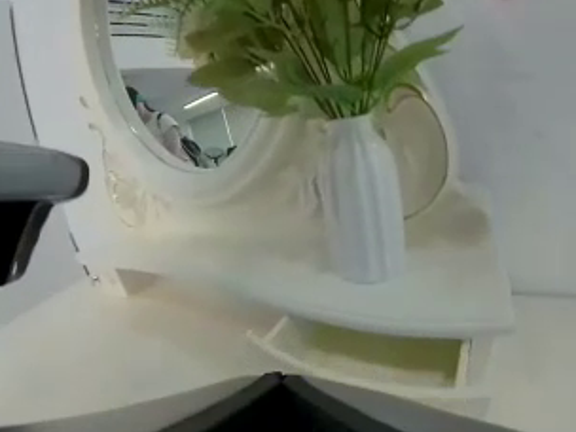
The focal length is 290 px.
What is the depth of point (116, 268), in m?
0.460
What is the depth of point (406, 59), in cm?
16.4
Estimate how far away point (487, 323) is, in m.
0.148
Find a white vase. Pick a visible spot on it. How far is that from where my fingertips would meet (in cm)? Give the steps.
Where the fingertips would meet: pixel (266, 375), depth ≈ 10.7 cm
White vase: pixel (364, 203), depth ≈ 19.4 cm
Forward = object depth − fingertip depth = 19.4 − 10.7 = 8.7 cm
Right of the fingertips ≈ 6.3 cm
Down from the fingertips ≈ -7.9 cm
Total distance = √(forward² + right² + down²) = √(8.7² + 6.3² + (-7.9)²) = 13.3 cm
